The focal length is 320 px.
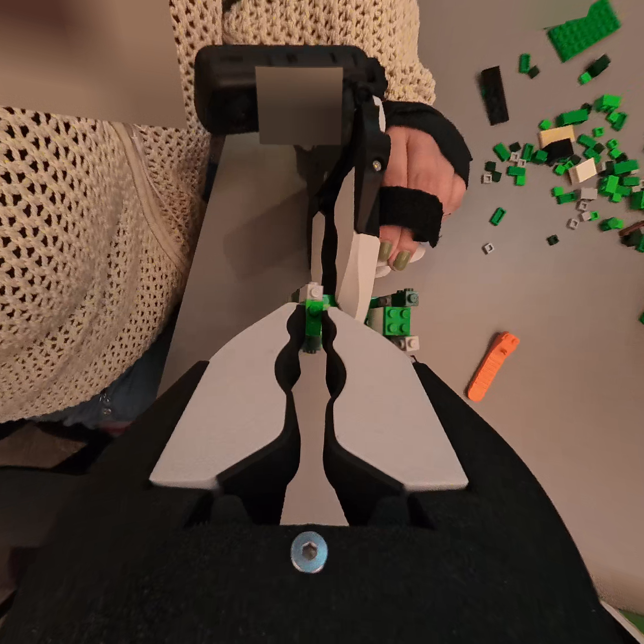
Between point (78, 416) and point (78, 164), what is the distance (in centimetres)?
36.2

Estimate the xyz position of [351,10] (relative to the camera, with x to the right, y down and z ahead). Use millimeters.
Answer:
(20, -227, 242)

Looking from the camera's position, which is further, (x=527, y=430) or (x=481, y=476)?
(x=527, y=430)

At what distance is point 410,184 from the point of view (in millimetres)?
197

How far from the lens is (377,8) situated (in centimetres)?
24.2

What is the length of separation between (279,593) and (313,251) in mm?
212

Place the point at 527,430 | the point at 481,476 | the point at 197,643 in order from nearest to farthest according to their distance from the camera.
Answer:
the point at 197,643 → the point at 481,476 → the point at 527,430

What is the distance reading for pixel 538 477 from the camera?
31.5cm

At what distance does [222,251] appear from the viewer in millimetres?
292

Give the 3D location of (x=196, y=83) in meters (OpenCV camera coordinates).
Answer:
(-0.072, -0.135, 0.183)

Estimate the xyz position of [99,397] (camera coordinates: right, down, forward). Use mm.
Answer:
(-294, 100, 403)

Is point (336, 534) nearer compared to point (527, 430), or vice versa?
point (336, 534)

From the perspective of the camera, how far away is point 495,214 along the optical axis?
311 mm

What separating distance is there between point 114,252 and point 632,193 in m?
0.50

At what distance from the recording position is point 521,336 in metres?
0.32

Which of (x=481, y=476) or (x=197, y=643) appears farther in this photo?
(x=481, y=476)

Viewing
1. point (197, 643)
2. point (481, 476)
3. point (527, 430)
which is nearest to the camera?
point (197, 643)

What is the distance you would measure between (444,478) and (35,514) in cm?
52.7

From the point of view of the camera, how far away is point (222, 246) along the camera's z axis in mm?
292

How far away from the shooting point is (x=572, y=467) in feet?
1.04

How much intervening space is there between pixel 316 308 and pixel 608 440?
0.36 m

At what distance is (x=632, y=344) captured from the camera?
32.6cm

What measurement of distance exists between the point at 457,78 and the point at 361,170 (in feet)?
0.76
